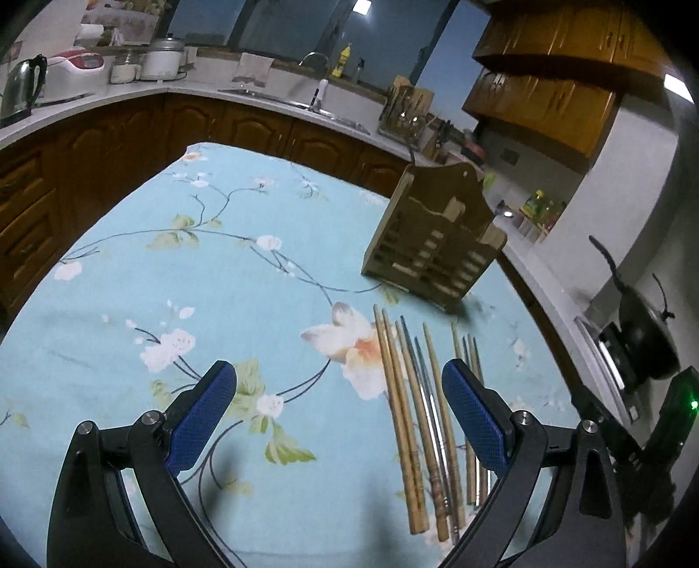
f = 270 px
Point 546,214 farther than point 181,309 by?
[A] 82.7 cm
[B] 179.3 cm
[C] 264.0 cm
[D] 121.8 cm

[A]

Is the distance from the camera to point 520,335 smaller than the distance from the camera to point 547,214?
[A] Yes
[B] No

[A]

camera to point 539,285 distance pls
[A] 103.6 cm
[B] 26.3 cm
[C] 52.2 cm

[C]

